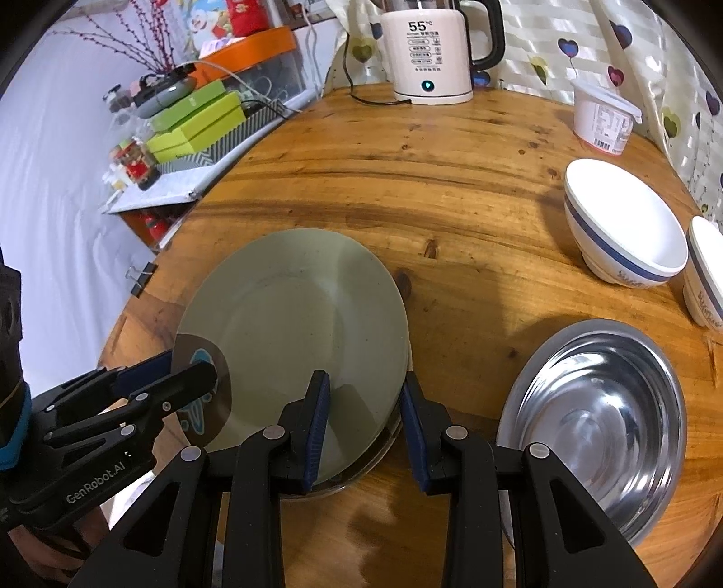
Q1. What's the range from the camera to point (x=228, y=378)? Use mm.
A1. 151 millimeters

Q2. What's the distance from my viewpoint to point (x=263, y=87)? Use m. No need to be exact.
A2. 0.48 meters

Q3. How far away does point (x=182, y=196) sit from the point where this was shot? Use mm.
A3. 393 millimeters

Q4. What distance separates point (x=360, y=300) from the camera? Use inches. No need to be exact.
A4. 6 inches

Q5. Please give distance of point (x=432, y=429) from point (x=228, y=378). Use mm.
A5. 125 millimeters

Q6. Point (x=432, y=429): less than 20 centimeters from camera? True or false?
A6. true

